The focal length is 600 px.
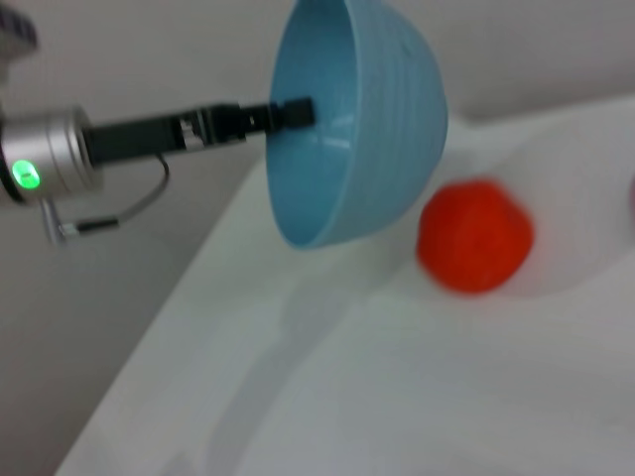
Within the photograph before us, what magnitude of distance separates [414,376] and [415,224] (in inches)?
5.84

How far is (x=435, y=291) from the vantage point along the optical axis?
0.450 meters

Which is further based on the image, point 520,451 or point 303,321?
point 303,321

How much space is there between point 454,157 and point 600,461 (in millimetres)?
300

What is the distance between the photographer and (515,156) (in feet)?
1.574

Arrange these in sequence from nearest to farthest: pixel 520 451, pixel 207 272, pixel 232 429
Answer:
pixel 520 451 → pixel 232 429 → pixel 207 272

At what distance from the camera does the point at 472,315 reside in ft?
1.349

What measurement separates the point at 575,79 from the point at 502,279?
20.7cm

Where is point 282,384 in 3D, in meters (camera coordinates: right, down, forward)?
(-0.036, 0.124, 0.513)

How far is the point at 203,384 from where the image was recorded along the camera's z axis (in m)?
0.604

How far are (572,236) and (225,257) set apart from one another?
459mm

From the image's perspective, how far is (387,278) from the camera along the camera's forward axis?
1.638ft

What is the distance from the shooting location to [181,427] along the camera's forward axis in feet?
1.923

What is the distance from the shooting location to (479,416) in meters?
0.360

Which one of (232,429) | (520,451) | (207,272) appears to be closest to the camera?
(520,451)

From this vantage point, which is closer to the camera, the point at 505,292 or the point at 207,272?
the point at 505,292

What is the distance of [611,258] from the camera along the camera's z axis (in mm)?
365

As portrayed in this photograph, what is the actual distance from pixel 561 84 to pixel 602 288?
0.740 feet

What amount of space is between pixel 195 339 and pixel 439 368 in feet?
1.146

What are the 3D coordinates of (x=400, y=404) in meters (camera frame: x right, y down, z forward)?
(0.051, 0.111, 0.407)

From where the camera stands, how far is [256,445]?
0.488 meters

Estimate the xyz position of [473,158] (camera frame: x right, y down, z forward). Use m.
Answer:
(0.128, -0.069, 0.514)
